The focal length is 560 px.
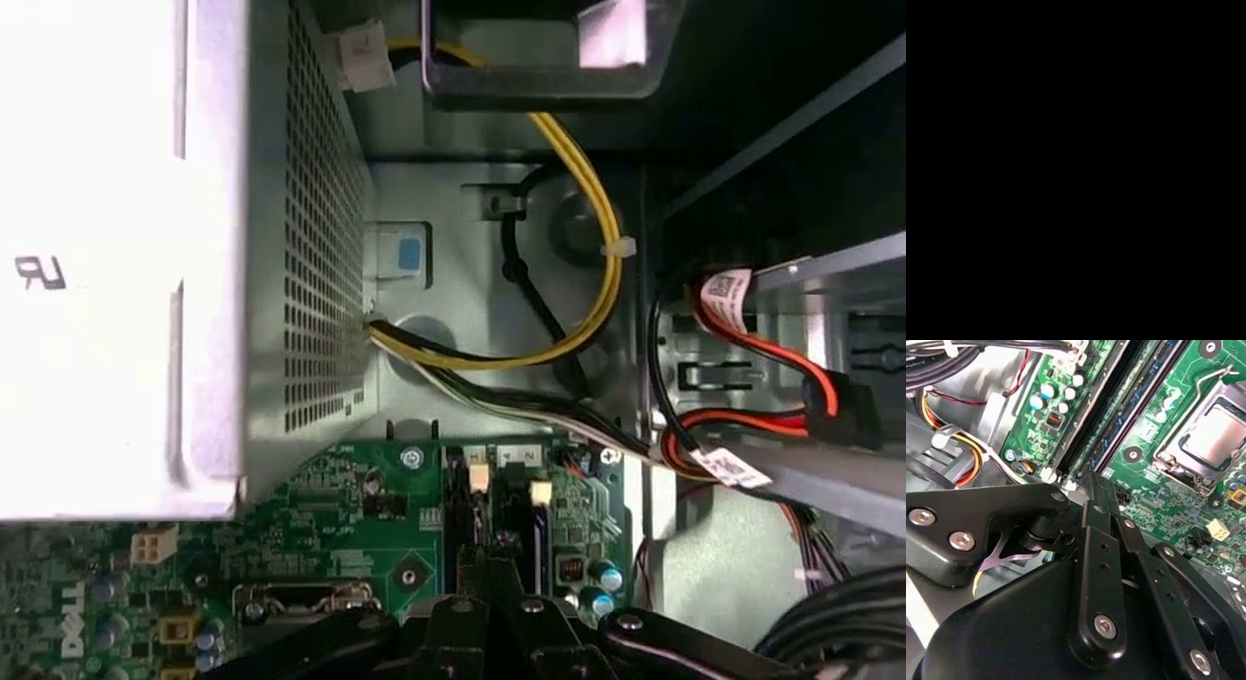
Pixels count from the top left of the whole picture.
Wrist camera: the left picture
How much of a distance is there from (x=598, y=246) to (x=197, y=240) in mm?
182

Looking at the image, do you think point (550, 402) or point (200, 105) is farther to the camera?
point (550, 402)

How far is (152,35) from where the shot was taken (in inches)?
2.62

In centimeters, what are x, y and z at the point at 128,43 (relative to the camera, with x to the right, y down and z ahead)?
(-3.9, -3.6, 6.6)

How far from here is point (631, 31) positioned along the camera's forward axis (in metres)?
0.07

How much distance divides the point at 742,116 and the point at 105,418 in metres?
0.19

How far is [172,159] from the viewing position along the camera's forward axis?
0.07 m

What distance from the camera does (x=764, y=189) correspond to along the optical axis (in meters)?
0.15

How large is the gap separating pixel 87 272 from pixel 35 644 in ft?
0.68

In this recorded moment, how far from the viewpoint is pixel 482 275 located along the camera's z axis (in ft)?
0.72

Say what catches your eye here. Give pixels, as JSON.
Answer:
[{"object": "yellow cable", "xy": [605, 217]}]

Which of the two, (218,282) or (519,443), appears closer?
(218,282)

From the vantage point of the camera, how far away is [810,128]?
5.10 inches

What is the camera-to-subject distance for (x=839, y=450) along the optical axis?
13.9 cm

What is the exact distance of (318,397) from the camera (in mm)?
110

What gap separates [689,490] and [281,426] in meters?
0.19

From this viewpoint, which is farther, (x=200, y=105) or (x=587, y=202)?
(x=587, y=202)

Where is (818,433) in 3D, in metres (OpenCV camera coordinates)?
(0.090, 0.021, 0.136)
